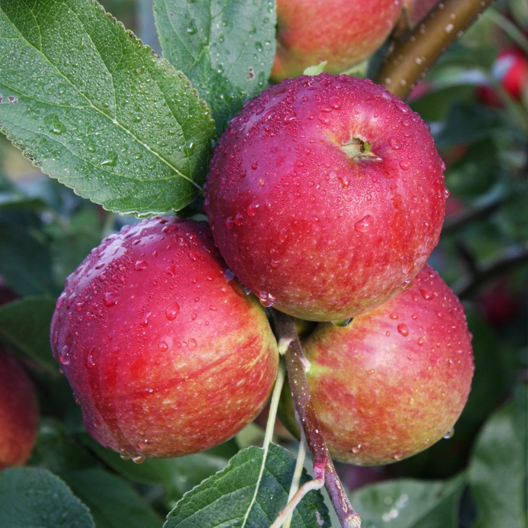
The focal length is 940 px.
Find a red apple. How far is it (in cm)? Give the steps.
Pixel: (327, 196)
Endpoints: (308, 318), (343, 75)
Span in the image = √((343 − 308)² + (318 − 75)²) = 246 px
Real span ≈ 7.3 cm
Depth = focal length × real span ÷ span in the image = 940 × 7.3 ÷ 246 = 27.9 cm
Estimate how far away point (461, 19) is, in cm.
37.6
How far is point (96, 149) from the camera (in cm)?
29.7
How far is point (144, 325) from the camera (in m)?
0.288
